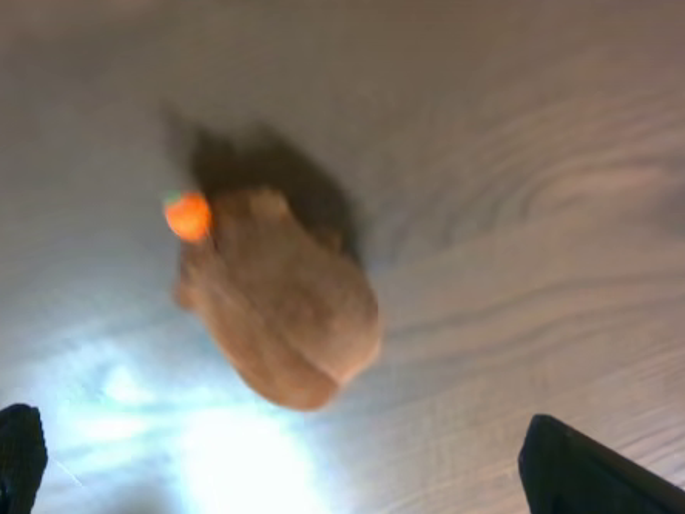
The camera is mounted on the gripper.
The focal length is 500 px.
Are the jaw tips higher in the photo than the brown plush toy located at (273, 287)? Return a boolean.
false

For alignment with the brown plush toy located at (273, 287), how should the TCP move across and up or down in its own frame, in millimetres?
left by 1 mm / down by 28 mm

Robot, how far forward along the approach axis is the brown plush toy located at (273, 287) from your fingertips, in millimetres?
124 mm

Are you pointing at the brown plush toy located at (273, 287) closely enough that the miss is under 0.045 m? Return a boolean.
true

